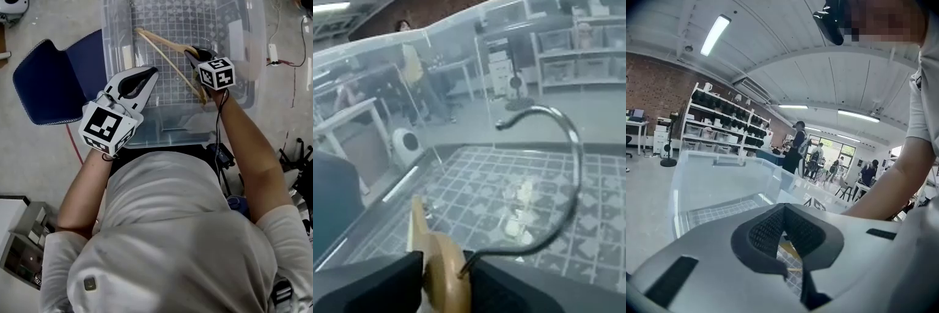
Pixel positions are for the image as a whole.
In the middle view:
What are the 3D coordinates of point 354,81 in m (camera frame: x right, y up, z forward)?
(-0.187, 0.126, 0.256)

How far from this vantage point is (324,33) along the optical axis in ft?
10.353

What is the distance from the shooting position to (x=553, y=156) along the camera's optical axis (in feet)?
1.138

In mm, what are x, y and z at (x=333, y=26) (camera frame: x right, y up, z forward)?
(-3286, 3305, 3276)

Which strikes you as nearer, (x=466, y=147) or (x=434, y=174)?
(x=434, y=174)

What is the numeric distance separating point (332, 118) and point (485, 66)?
29.3cm

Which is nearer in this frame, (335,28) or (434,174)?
(434,174)

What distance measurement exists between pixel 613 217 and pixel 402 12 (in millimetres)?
4787

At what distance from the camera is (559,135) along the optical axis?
0.342 metres

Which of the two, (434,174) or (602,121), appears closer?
(602,121)

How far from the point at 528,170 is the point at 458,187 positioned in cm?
13.5

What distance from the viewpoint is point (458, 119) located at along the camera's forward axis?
0.450 metres

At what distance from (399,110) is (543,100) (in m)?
0.285

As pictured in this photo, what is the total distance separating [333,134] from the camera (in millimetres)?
247

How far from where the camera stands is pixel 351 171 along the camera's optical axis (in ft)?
0.946

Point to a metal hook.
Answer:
(578, 170)

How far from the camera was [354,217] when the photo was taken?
29.8 cm

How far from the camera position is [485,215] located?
27.1cm
